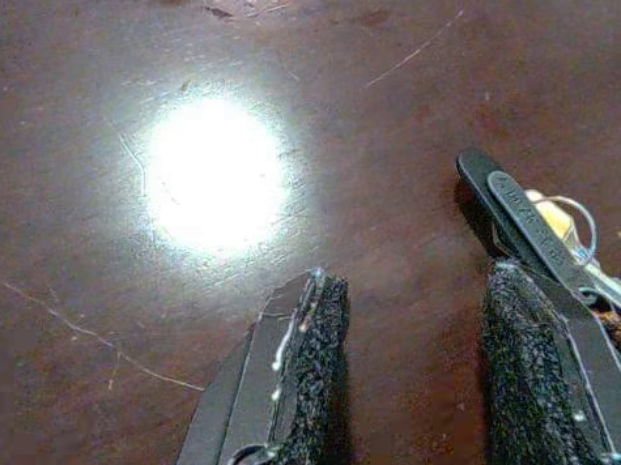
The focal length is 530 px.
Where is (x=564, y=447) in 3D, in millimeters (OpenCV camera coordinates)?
(32, 27, 66)

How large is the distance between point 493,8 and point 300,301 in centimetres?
11.0

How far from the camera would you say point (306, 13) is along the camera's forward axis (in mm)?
146

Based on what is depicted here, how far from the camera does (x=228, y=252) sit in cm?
11.9

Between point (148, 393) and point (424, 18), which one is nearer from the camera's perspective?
point (148, 393)

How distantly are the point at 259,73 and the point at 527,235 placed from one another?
0.254 ft

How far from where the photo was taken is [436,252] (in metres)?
0.121

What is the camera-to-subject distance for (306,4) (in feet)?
0.482

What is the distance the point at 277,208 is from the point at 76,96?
5.7cm

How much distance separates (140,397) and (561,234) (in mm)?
95

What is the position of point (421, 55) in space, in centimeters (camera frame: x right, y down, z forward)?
(3.0, -4.8, 14.2)

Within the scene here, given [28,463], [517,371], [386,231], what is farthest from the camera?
[386,231]

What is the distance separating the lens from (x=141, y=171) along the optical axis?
0.125m

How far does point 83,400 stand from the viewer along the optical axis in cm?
10.6

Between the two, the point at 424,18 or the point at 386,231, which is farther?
the point at 424,18

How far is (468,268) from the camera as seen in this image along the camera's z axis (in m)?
0.119

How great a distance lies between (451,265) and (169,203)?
0.065 meters

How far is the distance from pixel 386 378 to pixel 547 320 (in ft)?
0.131

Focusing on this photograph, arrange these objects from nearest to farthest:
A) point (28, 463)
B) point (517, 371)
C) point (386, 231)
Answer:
point (517, 371) < point (28, 463) < point (386, 231)

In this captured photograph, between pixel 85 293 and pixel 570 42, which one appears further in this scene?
pixel 570 42

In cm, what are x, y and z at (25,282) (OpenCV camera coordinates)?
(-5.9, 1.0, 11.4)

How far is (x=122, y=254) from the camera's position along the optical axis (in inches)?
4.64

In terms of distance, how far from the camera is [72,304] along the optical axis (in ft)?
0.371
